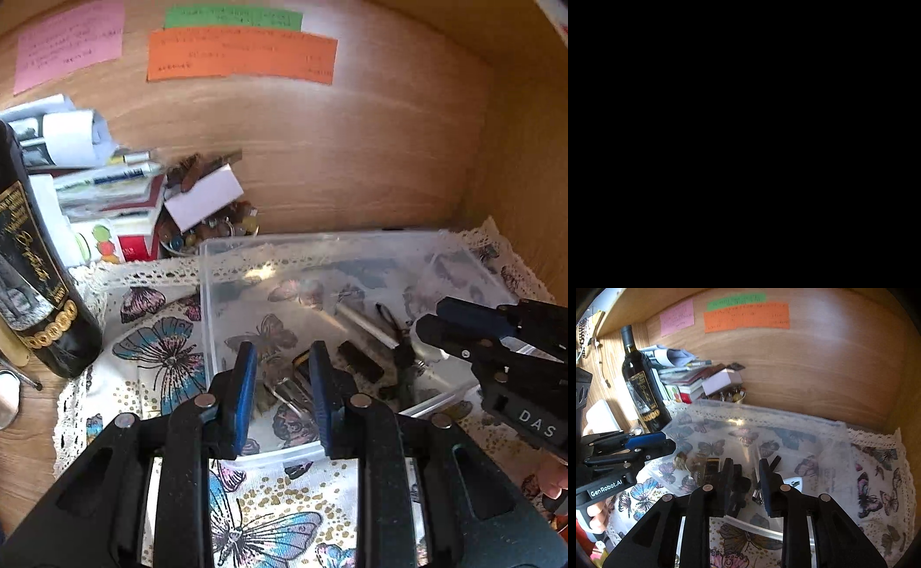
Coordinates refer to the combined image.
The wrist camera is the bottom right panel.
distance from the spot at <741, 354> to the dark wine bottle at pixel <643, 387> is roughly 236mm
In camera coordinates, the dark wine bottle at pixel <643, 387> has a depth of 211mm.
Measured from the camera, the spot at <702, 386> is 291mm away.
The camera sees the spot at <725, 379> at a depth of 263mm.
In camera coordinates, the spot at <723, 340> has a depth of 269mm.
